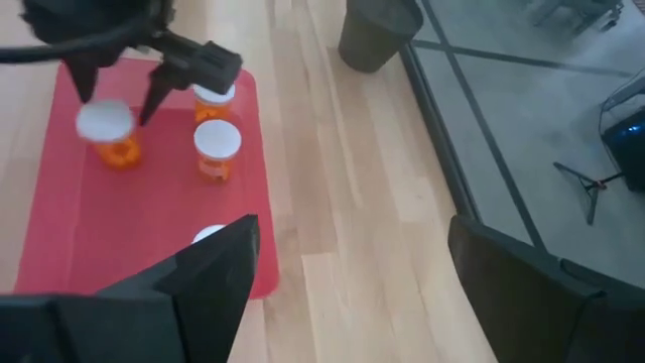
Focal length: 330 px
Under 0.8 m from the camera, the surface at 319,122? (Y/N)
Y.
I want to know how far the surface at 78,184 is from the camera.
0.324 m.
the depth at the surface at 472,150?
1.849 m.
Tell me which of the surface at 452,151 and the surface at 191,228 sits nearer to the lens.
The surface at 191,228.
How far does the camera sit from the surface at 203,216?
0.353 m.
depth from camera for the surface at 65,23
0.204 m.
how far away is the surface at 78,184 from the surface at 472,150
1.891 m.
